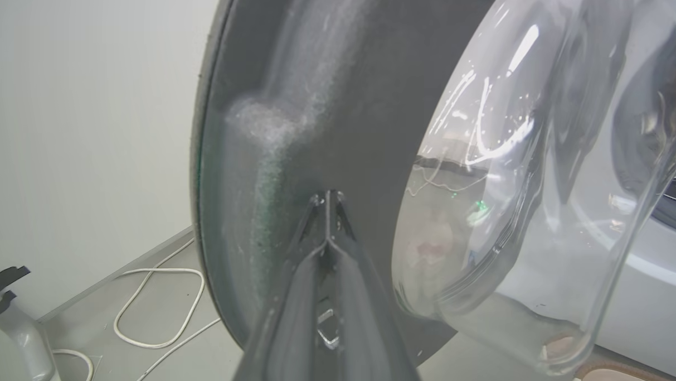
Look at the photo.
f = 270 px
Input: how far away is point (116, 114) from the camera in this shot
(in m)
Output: Looks like 0.738 meters.
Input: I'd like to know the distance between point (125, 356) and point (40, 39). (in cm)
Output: About 74.6 centimeters.
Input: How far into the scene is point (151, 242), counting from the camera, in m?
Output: Estimated at 0.932 meters.
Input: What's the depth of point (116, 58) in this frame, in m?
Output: 0.691 meters or so.
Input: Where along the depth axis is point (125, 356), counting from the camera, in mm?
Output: It's about 641 millimeters away.
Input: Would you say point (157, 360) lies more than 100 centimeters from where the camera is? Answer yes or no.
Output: No
